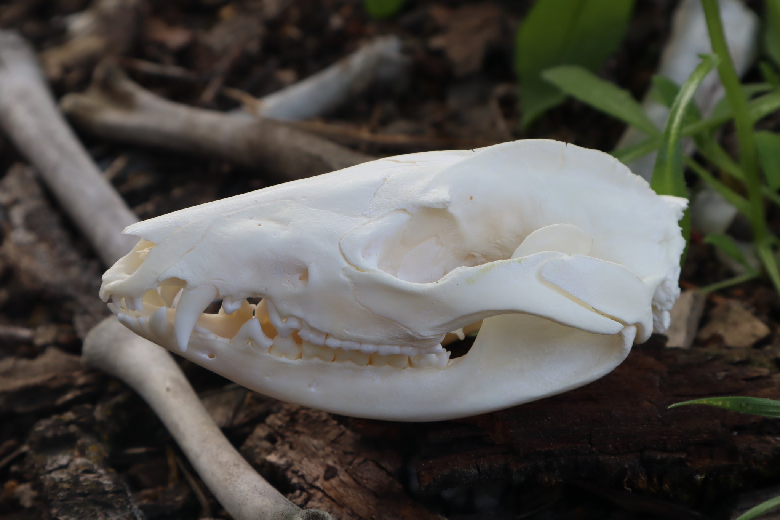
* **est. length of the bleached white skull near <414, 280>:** 112 millimeters.
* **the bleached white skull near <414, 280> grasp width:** 51 millimeters.
